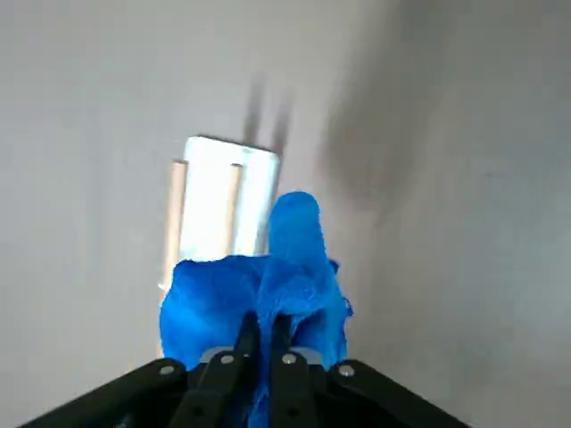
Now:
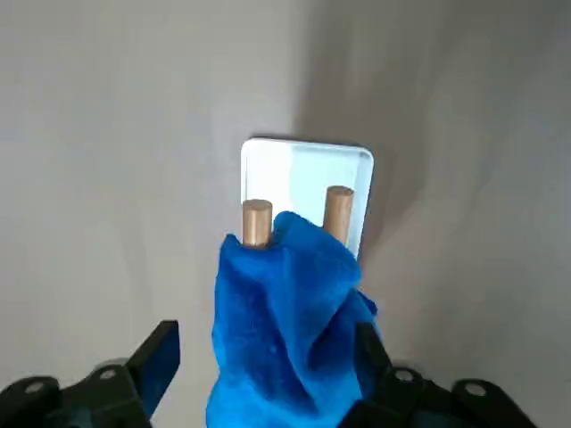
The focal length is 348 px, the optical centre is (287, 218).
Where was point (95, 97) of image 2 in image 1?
[87, 91]
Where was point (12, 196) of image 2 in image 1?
[5, 158]
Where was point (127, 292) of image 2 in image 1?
[87, 246]
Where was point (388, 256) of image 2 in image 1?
hidden
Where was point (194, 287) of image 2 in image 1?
[142, 247]
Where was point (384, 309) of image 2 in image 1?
hidden
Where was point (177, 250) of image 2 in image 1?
[132, 214]
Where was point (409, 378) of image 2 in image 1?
on the gripper
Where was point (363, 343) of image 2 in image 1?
on the gripper
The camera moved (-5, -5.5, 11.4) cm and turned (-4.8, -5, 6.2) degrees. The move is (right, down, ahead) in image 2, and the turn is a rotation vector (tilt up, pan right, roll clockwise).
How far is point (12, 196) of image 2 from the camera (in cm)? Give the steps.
In image 1: (5, 158)
Lens distortion: small
Corrected for the turn = (5, 158) rotated by (4.8, 5, -6.2) degrees = (43, 160)
Disparity in y = 160 − 196 = -36 px
Pixels from centre = 160 − 218 = -58 px
Depth = (focal length × move down − pixels from centre × move ahead) / disparity = (348 × (-5.5) − (-58) × 11.4) / (-36) = (-1914 − (-661.2)) / (-36) = -1252.8 / (-36) = 34.8 cm
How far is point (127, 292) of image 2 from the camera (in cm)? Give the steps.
In image 1: (87, 246)
Lens distortion: small
Corrected for the turn = (87, 246) rotated by (4.8, 5, -6.2) degrees = (129, 235)
Disparity in y = 235 − 292 = -57 px
Pixels from centre = 235 − 218 = 17 px
Depth = (focal length × move down − pixels from centre × move ahead) / disparity = (348 × (-5.5) − 17 × 11.4) / (-57) = (-1914 − 193.8) / (-57) = -2107.8 / (-57) = 37.0 cm
